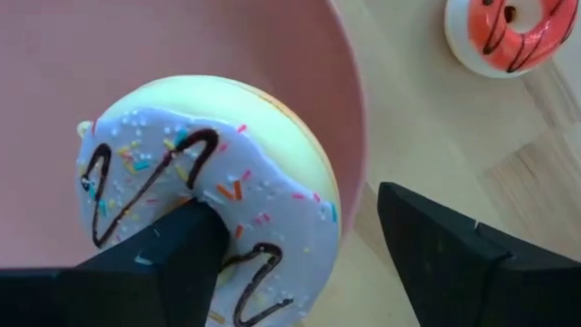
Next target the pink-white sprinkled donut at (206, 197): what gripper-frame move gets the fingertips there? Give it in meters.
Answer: left 0.028, then up 0.015, then back 0.024
